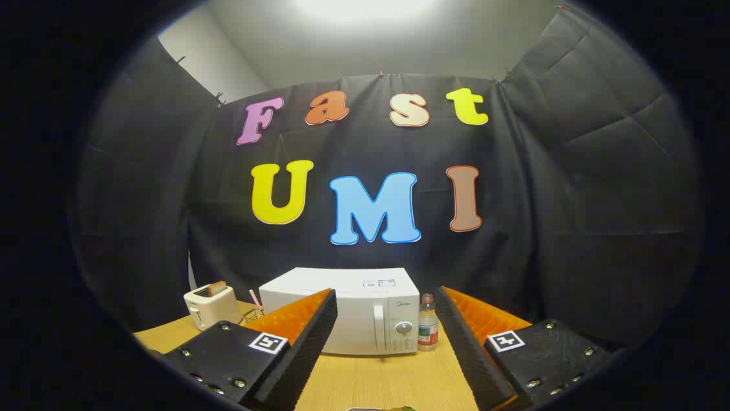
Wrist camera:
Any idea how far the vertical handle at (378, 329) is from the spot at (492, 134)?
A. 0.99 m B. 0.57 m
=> A
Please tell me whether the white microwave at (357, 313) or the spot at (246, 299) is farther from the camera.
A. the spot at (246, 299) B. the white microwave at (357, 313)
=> A
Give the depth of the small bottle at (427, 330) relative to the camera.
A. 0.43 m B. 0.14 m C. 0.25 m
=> A
